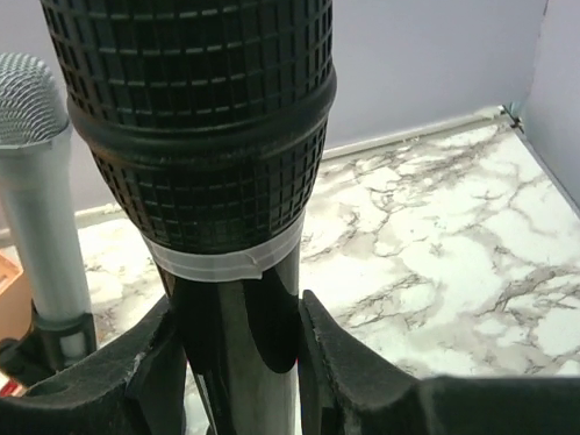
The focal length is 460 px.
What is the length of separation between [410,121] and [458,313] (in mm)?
276

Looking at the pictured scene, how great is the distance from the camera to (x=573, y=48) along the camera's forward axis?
489 mm

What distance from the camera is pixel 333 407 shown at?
7.0 centimetres

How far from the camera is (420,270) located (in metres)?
0.46

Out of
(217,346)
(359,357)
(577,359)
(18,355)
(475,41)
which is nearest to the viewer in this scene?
(359,357)

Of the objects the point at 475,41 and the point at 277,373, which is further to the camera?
the point at 475,41

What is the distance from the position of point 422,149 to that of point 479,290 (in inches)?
8.08

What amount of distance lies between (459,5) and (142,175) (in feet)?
1.70

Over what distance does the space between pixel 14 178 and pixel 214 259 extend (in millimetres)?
168

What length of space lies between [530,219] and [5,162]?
1.537ft

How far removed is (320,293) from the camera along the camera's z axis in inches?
18.33

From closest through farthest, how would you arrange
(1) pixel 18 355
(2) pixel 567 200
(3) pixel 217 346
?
(3) pixel 217 346 < (1) pixel 18 355 < (2) pixel 567 200

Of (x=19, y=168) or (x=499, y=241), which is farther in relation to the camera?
(x=499, y=241)

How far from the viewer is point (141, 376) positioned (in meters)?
0.08

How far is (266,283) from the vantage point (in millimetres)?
101

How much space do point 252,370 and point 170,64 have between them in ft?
0.27

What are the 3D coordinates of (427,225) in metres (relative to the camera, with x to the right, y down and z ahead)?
(0.147, 0.009, 0.498)

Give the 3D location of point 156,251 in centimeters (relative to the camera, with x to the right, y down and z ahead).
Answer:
(-2.8, 0.7, 9.4)

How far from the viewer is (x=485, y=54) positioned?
547mm

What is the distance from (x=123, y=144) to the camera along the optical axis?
0.236 ft

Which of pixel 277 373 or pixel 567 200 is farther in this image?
pixel 567 200

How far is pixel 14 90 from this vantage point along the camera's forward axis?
7.62 inches

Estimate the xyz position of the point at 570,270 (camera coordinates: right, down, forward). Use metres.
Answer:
(0.262, 0.050, 0.434)
